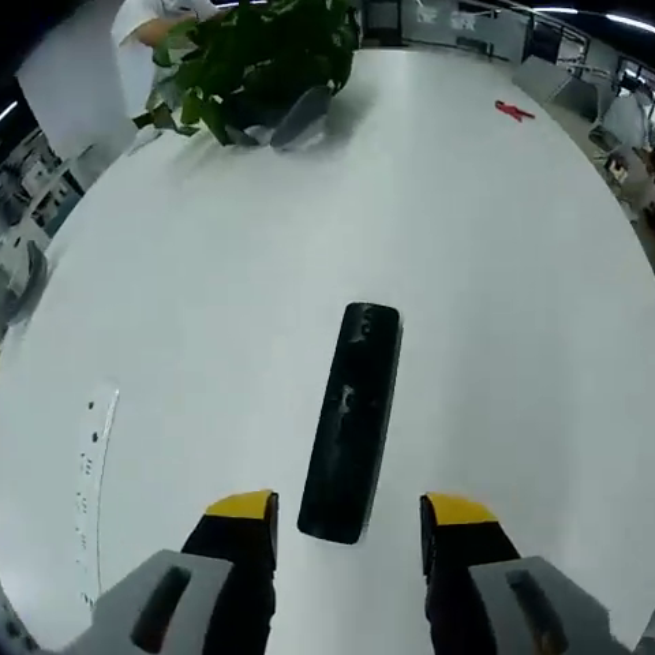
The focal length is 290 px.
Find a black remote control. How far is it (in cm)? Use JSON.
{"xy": [354, 419], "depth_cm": 17.0}
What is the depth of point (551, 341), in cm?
19.1
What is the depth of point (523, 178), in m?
0.275
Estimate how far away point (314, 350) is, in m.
0.203
